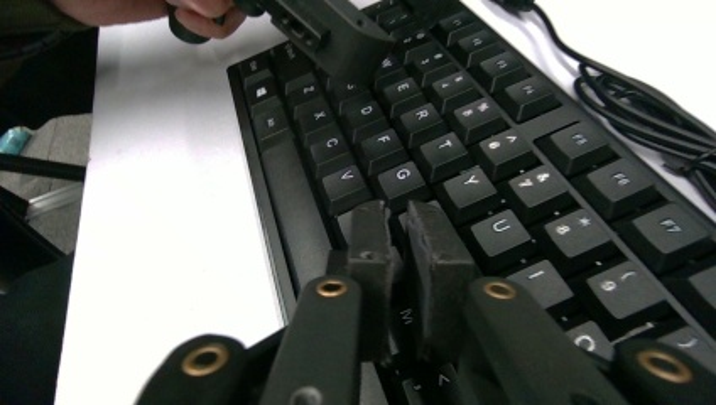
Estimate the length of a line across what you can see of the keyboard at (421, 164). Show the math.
True size ≈ 16.7 cm
Edges: (242, 137), (693, 206)
Size in pixels = √((693 - 242)² + (206 - 137)²) = 456 px
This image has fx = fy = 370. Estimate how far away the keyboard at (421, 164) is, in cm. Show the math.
Depth = focal length · true size / size in pixels = 370 · 16.7 / 456 = 13.6 cm
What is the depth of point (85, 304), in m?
0.154
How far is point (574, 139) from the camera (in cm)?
12.4
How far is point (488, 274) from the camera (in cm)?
11.0
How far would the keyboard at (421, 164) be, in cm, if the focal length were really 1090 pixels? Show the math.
Depth = focal length · true size / size in pixels = 1090 · 16.7 / 456 = 39.9 cm
